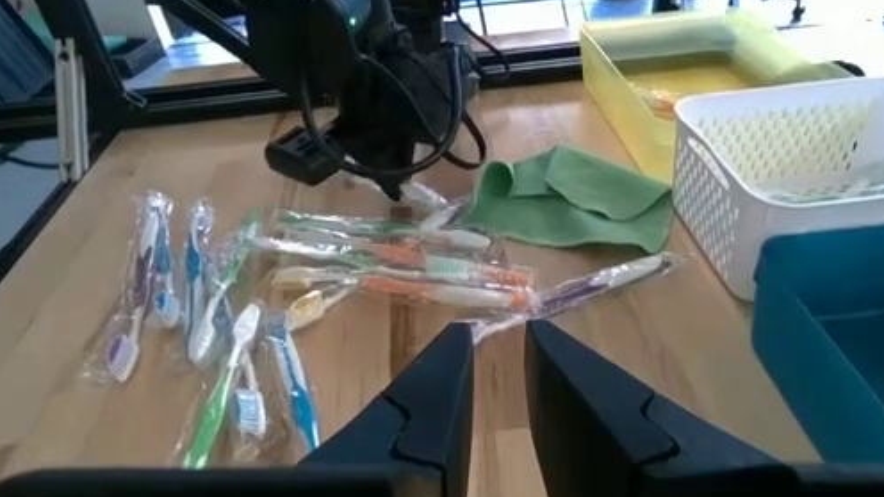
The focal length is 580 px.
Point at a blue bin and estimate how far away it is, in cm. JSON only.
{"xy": [858, 285], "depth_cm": 34.9}
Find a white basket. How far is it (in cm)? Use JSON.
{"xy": [815, 141], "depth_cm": 45.3}
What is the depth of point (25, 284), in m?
0.453
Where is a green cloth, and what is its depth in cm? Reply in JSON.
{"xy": [560, 198], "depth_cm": 47.7}
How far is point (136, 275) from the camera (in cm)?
43.8
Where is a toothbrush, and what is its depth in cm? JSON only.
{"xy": [125, 342], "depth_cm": 38.3}
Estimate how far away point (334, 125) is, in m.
0.417
